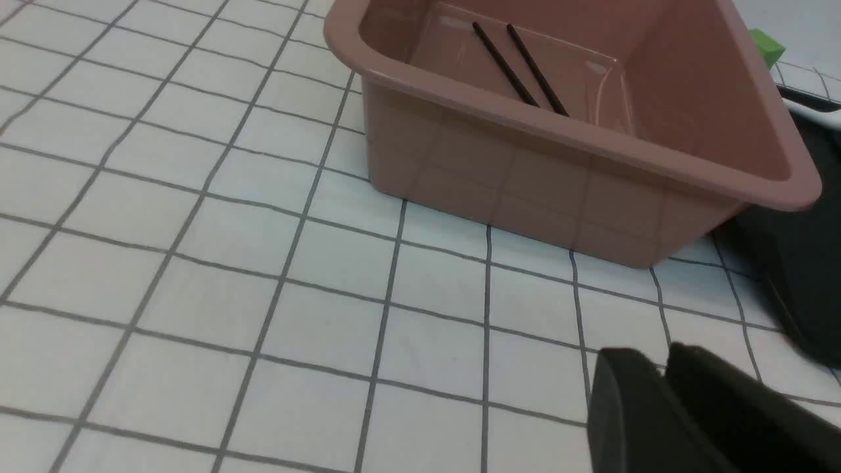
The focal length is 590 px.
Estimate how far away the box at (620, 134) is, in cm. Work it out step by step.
True span ≈ 20.6 cm
Endpoints: (366, 134), (799, 134)
Span in the image = 799 − 366 = 433 px
Depth = focal length × true span / span in the image = 590 × 20.6 / 433 = 28.1 cm
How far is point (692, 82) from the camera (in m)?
0.377
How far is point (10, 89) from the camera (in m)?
0.300
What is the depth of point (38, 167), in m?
0.270
